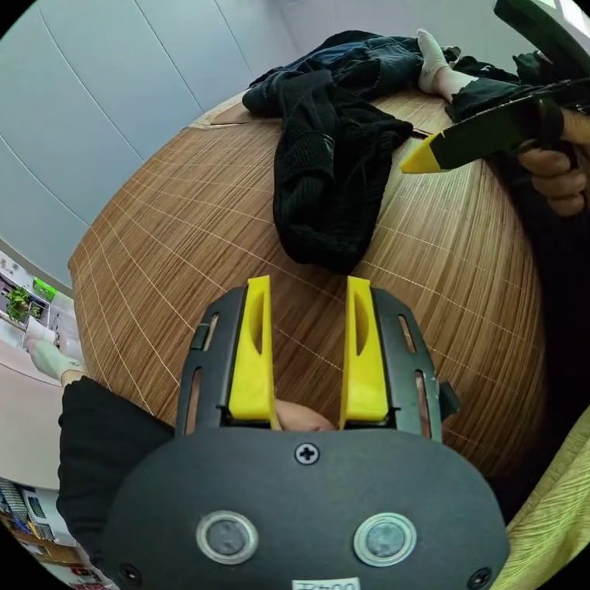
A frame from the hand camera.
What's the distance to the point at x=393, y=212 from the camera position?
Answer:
approx. 398 millimeters
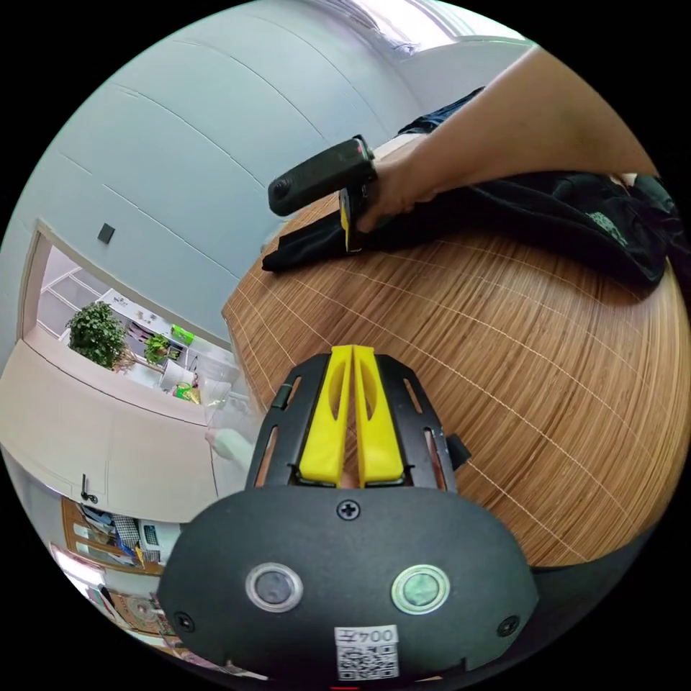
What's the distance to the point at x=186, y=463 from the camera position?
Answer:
approx. 1776 millimeters
